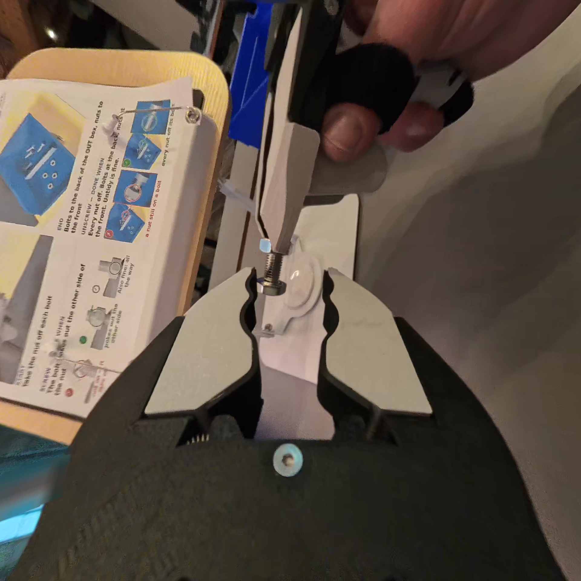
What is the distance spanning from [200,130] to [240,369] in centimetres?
19.2

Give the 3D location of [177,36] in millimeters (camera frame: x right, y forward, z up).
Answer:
(-2059, 4428, 4609)

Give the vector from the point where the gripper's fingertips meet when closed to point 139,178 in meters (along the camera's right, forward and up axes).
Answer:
(-0.128, 0.065, 0.085)

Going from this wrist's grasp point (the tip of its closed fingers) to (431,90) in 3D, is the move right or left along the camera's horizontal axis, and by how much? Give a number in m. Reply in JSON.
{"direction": "right", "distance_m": 0.077}

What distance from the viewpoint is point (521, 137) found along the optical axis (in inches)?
6.55

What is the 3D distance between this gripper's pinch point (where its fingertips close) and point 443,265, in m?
0.13

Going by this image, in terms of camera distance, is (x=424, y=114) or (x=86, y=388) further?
(x=86, y=388)

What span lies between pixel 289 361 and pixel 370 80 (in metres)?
0.28

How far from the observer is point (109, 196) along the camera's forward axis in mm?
209

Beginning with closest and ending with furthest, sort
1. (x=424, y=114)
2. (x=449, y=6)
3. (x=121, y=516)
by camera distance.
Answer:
(x=121, y=516) < (x=449, y=6) < (x=424, y=114)

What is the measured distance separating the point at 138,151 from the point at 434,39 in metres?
0.22

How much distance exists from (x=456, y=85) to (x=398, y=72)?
0.07m

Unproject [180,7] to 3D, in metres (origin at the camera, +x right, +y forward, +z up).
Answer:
(-1.798, 3.975, 4.616)

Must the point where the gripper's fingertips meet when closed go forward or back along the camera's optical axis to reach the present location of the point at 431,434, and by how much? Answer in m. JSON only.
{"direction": "back", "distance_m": 0.086}

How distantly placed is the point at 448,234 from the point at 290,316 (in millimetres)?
196

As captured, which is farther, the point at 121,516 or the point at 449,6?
the point at 449,6

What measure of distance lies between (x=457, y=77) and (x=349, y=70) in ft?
0.27

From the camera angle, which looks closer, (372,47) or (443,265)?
(372,47)

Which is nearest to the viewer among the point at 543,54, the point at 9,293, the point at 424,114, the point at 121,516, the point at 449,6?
the point at 121,516

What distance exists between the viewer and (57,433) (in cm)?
19.4

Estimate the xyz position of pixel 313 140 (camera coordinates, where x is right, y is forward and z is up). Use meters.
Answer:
(0.009, 0.100, 0.061)

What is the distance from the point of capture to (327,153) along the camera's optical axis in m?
0.10

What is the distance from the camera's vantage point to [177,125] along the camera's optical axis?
204 millimetres

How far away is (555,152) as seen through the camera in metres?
0.15

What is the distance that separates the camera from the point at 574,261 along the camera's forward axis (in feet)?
0.45

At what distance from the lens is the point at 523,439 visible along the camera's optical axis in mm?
140

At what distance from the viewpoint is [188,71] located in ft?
0.70
